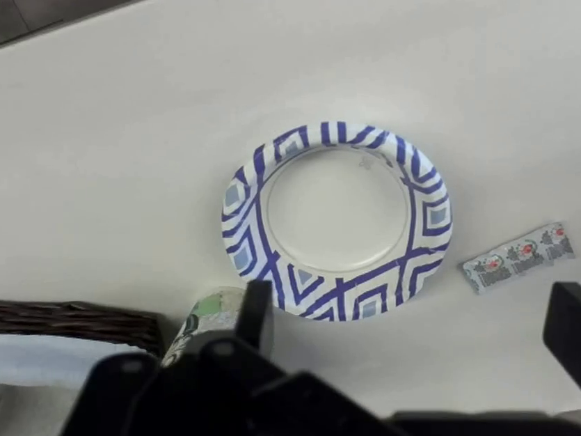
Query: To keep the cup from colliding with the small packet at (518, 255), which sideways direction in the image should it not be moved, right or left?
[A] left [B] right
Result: [B] right
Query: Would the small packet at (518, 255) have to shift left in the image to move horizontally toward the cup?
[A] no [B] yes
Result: [B] yes
